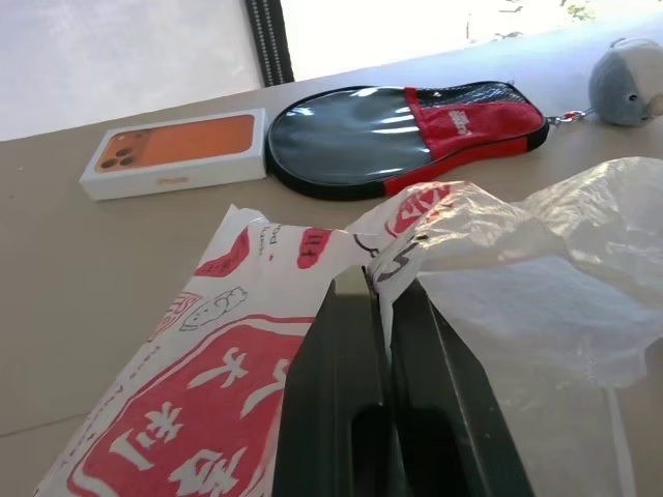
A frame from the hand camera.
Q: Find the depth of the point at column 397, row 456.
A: 2.5 in.
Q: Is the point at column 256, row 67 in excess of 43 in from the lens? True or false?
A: False.
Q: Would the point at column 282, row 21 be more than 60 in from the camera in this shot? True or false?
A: False.
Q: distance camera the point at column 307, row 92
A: 19.5 in.
